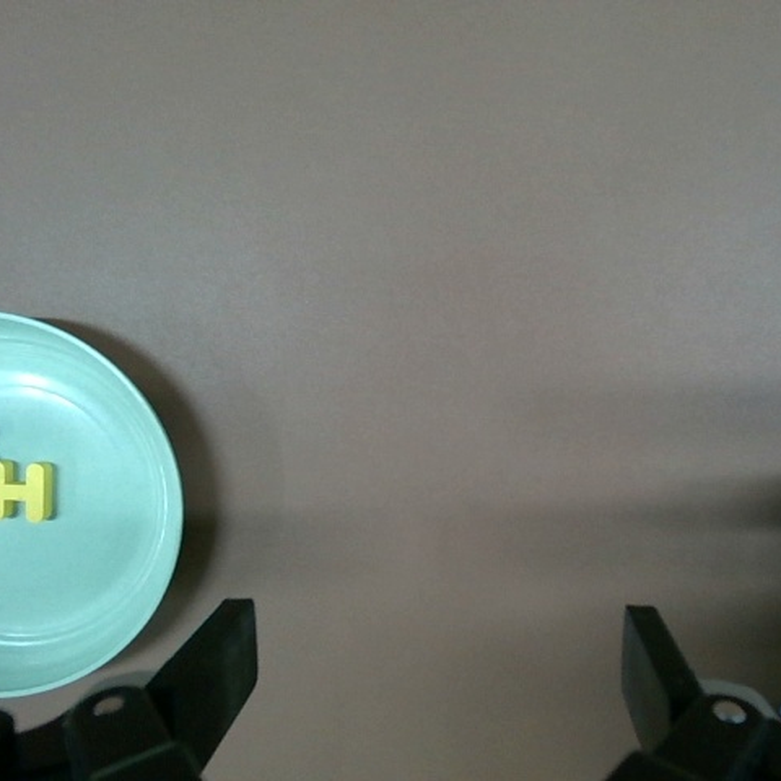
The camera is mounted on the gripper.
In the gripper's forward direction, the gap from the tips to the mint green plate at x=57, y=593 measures 7in.
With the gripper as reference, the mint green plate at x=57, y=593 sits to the left.
